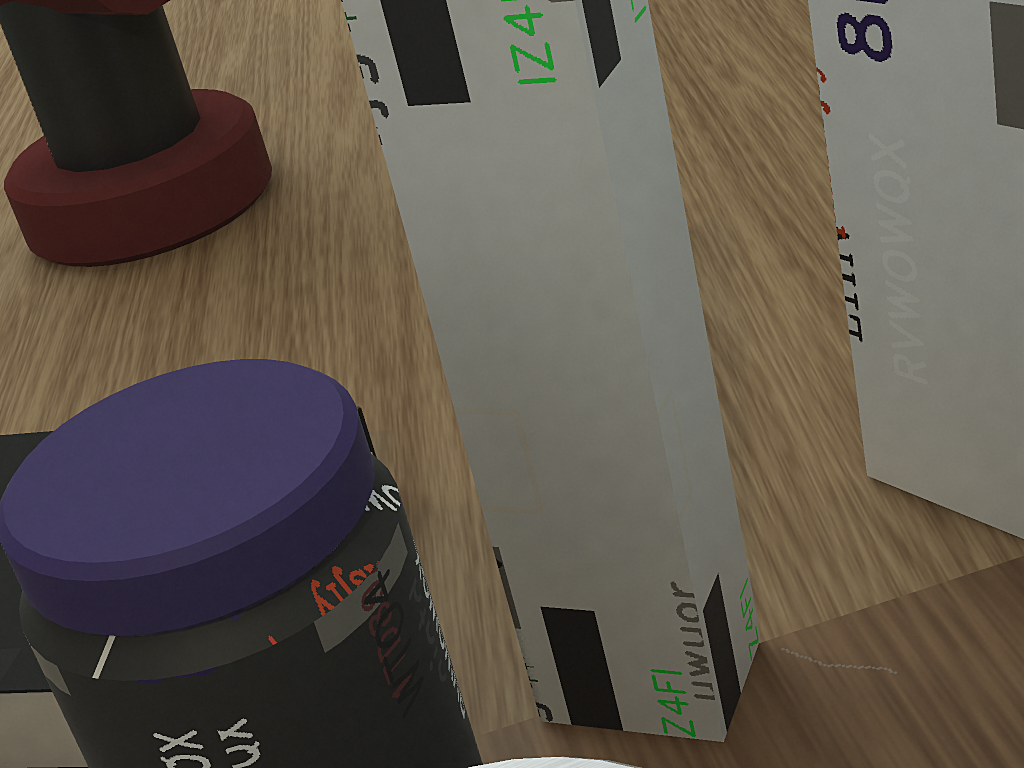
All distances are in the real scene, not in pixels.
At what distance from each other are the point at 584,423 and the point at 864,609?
109mm

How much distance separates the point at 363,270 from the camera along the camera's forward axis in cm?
62.4

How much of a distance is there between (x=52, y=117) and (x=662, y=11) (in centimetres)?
30.6

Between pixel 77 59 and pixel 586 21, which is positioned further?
pixel 77 59

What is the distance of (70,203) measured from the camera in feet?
2.18

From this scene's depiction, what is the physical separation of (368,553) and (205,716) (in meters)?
0.04

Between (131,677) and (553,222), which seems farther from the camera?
(553,222)

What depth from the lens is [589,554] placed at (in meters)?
0.35

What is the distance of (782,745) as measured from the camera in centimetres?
36.4

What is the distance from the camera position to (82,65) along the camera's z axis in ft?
2.15

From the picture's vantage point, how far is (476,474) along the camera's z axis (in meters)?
0.35

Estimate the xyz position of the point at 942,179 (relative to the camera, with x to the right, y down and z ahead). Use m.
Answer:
(0.098, -0.047, 0.368)

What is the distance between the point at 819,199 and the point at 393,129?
316mm

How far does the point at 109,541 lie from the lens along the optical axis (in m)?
0.25

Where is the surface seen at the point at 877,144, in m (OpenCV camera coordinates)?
(0.086, -0.056, 0.378)

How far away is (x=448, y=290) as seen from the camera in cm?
32.4

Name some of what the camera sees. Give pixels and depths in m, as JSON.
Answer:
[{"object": "jar", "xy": [230, 581], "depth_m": 0.249}]

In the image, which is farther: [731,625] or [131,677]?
[731,625]
